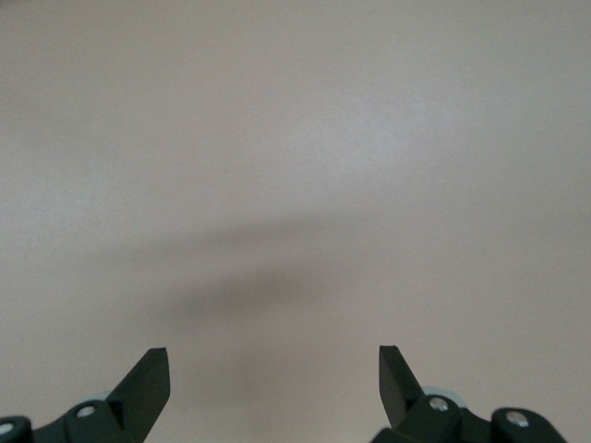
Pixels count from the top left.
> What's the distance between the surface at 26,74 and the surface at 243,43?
33.4 centimetres
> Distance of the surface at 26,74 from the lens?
53.4 centimetres
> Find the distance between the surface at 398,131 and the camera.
50.9 centimetres
